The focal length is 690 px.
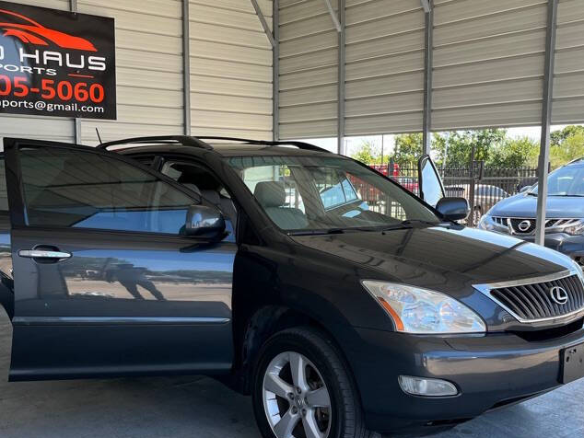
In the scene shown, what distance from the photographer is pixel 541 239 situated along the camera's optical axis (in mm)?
7123

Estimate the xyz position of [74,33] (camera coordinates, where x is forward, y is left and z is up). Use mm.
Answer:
(8655, 2631, 2239)

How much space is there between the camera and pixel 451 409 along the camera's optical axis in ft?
9.24

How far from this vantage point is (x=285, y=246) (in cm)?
343

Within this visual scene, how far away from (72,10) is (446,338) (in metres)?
7.34

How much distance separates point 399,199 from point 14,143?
2332 millimetres

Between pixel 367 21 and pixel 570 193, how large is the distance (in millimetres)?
3381

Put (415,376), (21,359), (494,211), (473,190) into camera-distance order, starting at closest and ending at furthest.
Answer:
(415,376)
(21,359)
(494,211)
(473,190)

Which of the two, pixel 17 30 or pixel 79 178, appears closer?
pixel 79 178

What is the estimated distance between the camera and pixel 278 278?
11.0ft

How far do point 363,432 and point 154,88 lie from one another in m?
7.28

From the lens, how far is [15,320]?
11.4 feet

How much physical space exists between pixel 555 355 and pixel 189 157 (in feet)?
7.63

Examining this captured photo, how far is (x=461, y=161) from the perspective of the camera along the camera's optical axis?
11942 millimetres

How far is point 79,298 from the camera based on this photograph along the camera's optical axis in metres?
3.49

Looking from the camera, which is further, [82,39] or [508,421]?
[82,39]

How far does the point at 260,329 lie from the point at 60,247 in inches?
42.5

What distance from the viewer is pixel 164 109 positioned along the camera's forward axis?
31.3 ft

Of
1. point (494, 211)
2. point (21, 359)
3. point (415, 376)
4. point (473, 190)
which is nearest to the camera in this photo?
point (415, 376)

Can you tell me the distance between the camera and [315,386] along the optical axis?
3.18m

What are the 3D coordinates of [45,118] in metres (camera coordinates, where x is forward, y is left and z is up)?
(8.54, 2.95, 1.20)

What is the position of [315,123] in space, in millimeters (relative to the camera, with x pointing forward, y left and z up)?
(10025, -343, 1364)

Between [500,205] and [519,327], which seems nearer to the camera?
[519,327]
